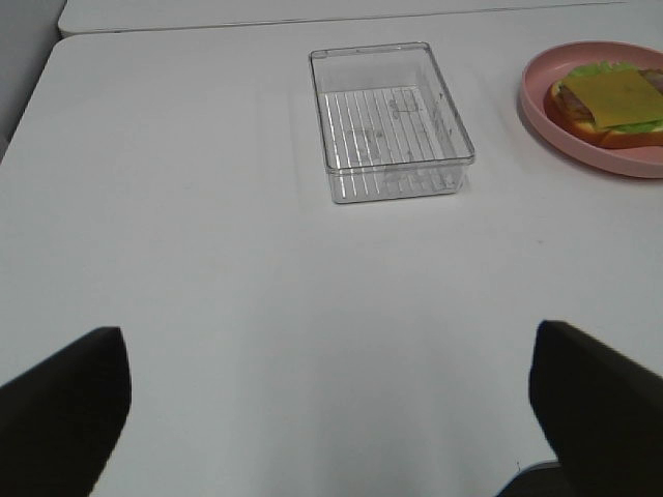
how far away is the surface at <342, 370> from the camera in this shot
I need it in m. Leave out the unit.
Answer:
0.37
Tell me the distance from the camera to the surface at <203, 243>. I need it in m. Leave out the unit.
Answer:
0.45
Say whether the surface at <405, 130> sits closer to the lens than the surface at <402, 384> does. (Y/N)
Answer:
N.
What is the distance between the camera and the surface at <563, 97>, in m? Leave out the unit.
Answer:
0.53
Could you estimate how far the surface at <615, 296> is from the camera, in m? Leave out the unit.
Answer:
0.41
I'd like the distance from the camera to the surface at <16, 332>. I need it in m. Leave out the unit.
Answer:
0.39
